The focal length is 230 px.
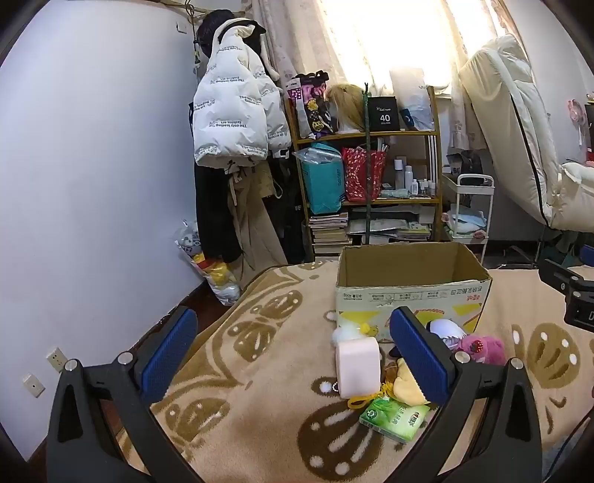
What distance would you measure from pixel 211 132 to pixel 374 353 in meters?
0.759

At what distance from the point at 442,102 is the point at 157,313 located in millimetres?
1885

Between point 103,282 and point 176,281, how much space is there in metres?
0.424

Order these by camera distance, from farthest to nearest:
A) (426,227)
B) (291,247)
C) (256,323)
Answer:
(291,247)
(426,227)
(256,323)

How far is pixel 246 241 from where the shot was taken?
1129mm

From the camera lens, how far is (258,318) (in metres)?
0.442

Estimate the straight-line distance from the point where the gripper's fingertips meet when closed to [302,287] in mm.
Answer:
398

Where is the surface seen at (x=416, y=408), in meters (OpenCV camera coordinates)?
(0.146, 0.196, 0.188)

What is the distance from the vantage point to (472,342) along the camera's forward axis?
0.659ft

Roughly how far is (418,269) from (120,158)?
1175 mm

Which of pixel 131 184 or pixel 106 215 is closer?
pixel 106 215

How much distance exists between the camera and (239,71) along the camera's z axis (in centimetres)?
70.2

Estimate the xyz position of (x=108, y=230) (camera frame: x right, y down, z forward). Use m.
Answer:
(-0.799, -0.048, 0.750)

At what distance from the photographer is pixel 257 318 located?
443 millimetres

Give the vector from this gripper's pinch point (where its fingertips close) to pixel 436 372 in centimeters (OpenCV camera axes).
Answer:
(5.0, 1.0, -7.2)

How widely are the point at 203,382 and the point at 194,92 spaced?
144.1 centimetres

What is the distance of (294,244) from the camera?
1.254 metres

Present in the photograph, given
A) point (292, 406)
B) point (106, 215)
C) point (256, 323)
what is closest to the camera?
point (292, 406)

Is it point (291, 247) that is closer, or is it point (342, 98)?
point (342, 98)

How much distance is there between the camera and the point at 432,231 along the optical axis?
1.033m

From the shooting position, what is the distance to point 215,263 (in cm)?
108.5

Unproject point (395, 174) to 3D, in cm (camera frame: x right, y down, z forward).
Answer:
(50.9, -33.9, 103.1)

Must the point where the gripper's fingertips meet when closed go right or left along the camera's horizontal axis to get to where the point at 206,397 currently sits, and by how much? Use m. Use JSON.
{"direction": "left", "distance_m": 0.135}

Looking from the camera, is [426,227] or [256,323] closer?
[256,323]

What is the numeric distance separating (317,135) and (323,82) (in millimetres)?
265

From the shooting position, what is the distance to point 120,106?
2.276ft

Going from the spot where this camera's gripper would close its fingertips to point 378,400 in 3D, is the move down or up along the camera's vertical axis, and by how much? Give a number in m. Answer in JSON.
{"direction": "down", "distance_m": 0.157}
